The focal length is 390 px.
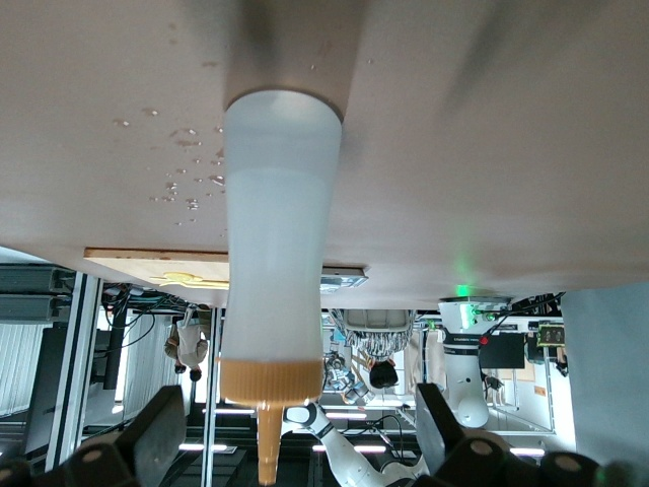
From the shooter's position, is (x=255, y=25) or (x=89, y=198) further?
(x=89, y=198)

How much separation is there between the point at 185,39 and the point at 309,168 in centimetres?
8.2

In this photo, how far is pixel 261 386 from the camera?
0.581 ft

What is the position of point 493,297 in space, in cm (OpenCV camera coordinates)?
(54.8, 17.4, 128.8)

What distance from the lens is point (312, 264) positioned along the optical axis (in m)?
0.207

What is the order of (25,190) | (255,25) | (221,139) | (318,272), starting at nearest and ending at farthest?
1. (255,25)
2. (318,272)
3. (221,139)
4. (25,190)

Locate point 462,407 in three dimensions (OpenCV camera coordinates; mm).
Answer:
(414, 494, 1188)

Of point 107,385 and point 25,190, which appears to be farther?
point 107,385

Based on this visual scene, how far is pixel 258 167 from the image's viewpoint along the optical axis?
0.658 ft

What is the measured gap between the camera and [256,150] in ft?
0.662

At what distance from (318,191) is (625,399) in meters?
1.909

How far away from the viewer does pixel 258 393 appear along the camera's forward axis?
177 millimetres

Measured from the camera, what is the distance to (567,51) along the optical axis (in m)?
0.175

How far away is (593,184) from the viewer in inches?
12.74

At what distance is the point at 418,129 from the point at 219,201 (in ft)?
0.720

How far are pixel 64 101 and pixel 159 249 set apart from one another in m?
0.424

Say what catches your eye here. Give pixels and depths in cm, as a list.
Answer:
- sauce [277, 275]: 19.1 cm

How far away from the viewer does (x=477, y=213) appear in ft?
1.353
